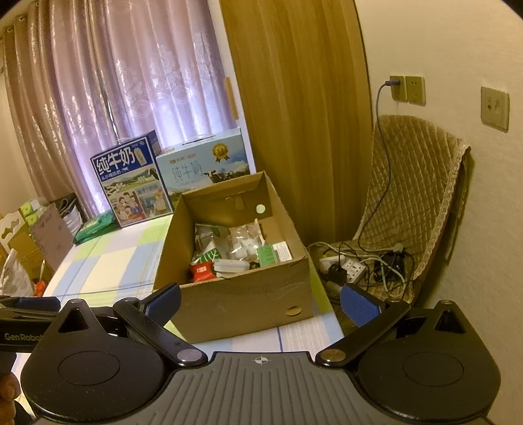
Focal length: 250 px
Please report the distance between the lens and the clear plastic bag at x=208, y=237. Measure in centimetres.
about 53.6 cm
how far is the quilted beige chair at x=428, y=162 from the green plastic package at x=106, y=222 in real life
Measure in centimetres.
about 104.6 cm
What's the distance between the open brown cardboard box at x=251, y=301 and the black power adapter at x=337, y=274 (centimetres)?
about 59.5 cm
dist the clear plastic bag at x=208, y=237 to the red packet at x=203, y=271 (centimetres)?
about 12.3 cm
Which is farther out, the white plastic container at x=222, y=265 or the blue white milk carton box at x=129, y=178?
the blue white milk carton box
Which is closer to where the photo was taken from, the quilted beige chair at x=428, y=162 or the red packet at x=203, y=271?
the red packet
